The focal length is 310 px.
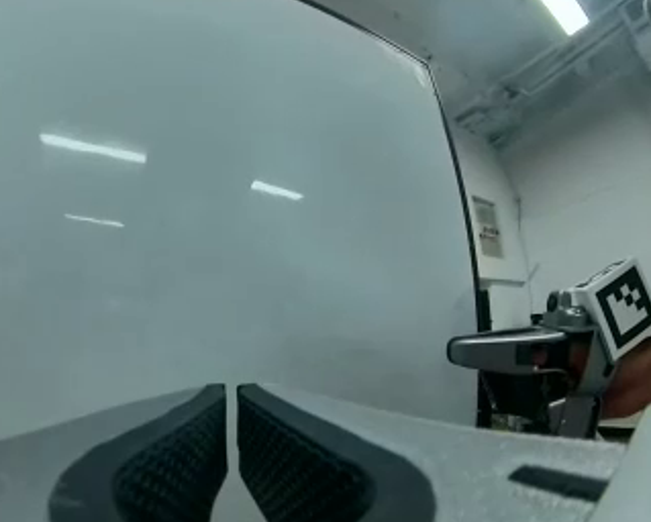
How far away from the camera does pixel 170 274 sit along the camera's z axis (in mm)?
360

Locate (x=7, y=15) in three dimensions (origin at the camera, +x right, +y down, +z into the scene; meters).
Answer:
(-0.471, -0.401, 0.225)

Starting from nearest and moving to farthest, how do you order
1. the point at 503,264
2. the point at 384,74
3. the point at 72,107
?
the point at 72,107
the point at 384,74
the point at 503,264

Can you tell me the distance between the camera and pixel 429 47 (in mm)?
2418

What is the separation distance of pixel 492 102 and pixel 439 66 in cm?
89.9

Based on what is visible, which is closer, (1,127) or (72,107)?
(1,127)

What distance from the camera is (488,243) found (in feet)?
9.729

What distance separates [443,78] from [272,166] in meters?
2.796

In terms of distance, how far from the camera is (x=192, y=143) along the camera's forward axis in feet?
1.307

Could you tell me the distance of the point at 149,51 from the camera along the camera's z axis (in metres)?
0.378

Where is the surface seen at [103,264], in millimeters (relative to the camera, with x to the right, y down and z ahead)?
(-266, 8, 310)

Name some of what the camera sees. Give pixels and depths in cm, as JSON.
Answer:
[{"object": "whiteboard", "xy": [121, 227], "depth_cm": 33.0}]

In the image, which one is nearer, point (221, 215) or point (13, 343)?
point (13, 343)

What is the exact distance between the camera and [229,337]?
39.0 centimetres

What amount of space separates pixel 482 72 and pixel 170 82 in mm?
3339

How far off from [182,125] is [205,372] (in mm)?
355

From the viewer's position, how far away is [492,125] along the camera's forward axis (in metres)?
3.240

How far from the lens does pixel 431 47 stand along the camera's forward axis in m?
2.451
